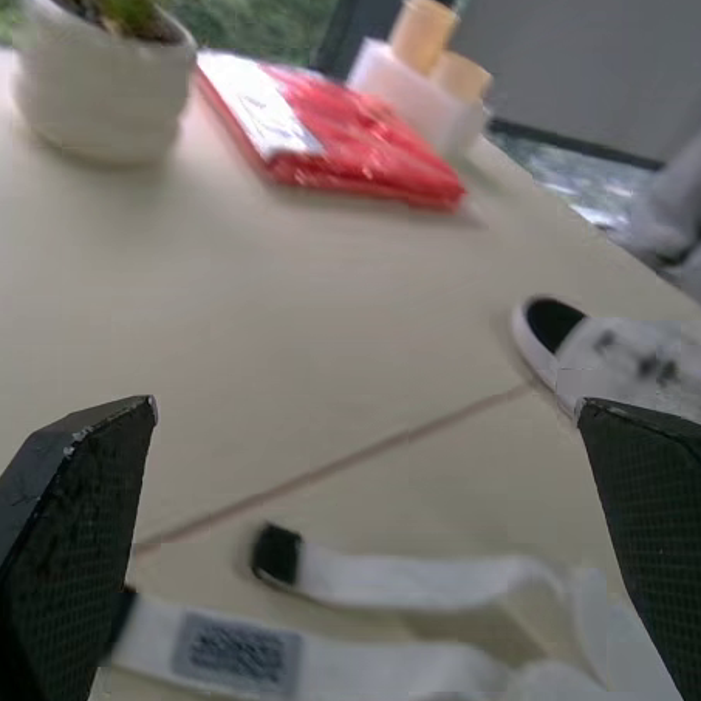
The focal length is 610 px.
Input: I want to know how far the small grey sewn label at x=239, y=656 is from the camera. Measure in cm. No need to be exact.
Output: 19 cm, roughly.
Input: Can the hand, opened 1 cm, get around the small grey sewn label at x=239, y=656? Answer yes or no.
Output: no
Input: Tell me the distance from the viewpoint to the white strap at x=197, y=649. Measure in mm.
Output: About 189 mm from the camera.
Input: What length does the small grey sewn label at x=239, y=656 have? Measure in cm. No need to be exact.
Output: I make the small grey sewn label at x=239, y=656 about 4 cm.
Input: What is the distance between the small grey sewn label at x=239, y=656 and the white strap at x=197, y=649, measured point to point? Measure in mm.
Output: It's about 14 mm.
